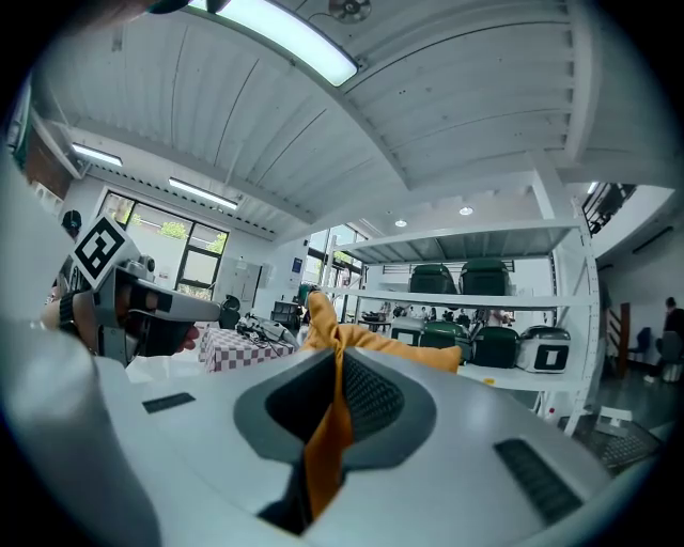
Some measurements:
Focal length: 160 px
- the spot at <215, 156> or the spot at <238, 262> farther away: the spot at <238, 262>
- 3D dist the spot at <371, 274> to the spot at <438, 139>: 627 centimetres
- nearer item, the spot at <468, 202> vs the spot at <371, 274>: the spot at <468, 202>
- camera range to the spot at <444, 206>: 468 centimetres
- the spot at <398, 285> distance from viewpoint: 672 centimetres
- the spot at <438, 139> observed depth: 113 centimetres
